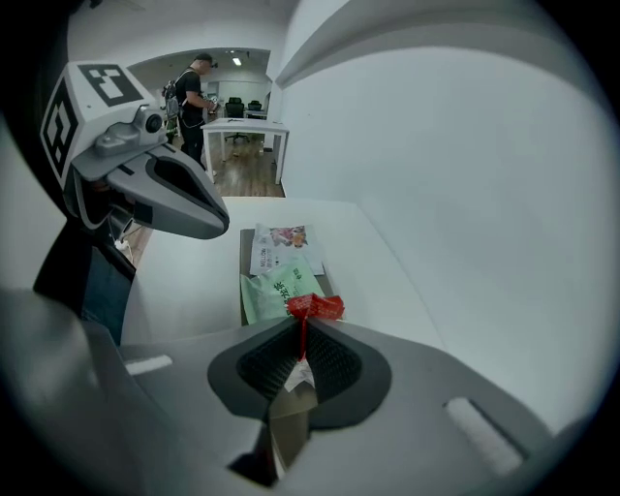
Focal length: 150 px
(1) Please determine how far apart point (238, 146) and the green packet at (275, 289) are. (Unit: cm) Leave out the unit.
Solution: 376
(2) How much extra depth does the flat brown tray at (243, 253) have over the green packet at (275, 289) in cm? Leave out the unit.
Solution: 3
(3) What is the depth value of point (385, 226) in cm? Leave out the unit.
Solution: 41
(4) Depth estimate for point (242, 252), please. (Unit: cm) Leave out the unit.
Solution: 19
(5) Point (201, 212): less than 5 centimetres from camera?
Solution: No
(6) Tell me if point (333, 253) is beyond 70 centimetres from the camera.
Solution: No
